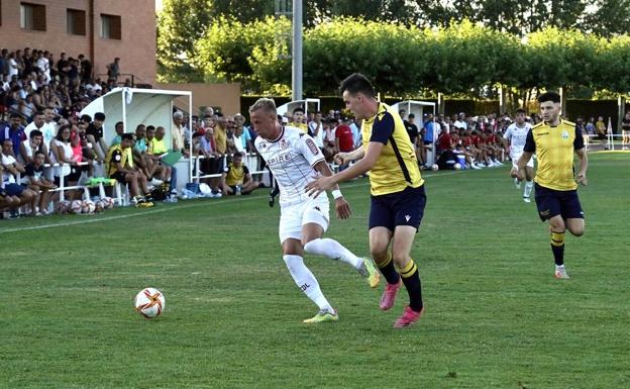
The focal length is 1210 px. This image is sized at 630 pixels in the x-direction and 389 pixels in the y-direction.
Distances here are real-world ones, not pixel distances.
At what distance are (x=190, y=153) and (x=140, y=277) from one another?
14035mm

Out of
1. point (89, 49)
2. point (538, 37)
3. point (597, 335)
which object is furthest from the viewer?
point (538, 37)

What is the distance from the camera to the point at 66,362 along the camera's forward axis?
8.23 meters

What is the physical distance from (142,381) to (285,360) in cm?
109

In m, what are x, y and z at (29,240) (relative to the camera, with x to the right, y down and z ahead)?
(-3.98, 0.65, 16.95)

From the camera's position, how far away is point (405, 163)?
31.9ft

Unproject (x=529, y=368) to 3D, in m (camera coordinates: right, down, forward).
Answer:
(1.40, 1.13, 7.91)

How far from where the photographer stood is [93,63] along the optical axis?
43.1 m

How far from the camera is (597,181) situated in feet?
106

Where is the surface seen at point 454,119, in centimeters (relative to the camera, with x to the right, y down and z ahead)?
(536, -286, 4650)

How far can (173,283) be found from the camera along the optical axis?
12.4 m

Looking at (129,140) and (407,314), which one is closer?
(407,314)

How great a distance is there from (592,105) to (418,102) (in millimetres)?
39845

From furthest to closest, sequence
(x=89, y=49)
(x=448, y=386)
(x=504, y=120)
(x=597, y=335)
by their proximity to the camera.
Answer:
(x=504, y=120) → (x=89, y=49) → (x=597, y=335) → (x=448, y=386)

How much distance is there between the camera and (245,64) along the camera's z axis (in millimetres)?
58625

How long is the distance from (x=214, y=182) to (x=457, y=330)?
19.2 metres

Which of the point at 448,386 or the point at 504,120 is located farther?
the point at 504,120

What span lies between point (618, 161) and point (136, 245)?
33.1m

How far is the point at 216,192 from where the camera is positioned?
2778 cm

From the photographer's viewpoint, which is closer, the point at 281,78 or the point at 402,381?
the point at 402,381

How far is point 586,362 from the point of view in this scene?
8102 millimetres

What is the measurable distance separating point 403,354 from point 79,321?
296 centimetres

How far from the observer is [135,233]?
18156 mm
